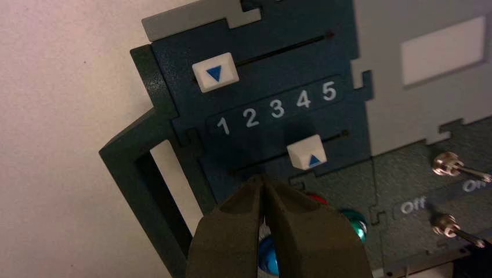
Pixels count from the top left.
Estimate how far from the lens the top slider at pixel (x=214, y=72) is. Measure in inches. 4.2in
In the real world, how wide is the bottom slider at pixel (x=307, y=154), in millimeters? 19mm
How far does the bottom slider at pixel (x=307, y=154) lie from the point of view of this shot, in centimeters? 13.0cm
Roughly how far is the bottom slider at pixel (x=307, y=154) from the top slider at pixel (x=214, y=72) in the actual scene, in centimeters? 6.2cm
